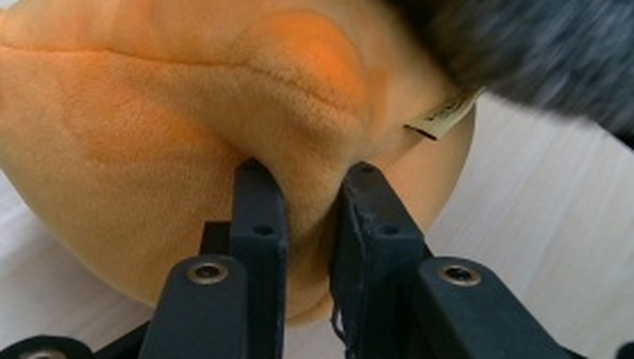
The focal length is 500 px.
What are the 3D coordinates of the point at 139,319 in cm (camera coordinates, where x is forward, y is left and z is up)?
(16.1, 6.0, -4.7)

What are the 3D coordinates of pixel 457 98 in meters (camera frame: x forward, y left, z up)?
(0.111, -0.030, 0.018)

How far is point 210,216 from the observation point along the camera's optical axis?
3.98 inches

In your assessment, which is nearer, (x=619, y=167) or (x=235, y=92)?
(x=235, y=92)

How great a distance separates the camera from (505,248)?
25.6 cm

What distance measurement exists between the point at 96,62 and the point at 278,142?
0.039m

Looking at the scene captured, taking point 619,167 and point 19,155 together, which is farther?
point 619,167

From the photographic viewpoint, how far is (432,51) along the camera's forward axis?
10.6 cm

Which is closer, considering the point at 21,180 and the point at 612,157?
the point at 21,180

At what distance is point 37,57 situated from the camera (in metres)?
0.091

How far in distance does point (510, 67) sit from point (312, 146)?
0.047 meters

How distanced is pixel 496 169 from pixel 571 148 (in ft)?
0.260

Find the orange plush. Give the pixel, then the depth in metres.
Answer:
(155,94), 0.092 metres

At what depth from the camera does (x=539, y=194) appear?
0.968 feet

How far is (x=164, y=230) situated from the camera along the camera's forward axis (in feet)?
0.337

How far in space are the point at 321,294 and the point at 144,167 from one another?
4.5cm

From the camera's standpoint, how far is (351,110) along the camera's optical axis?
85mm

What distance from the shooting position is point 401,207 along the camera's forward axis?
8.5 cm
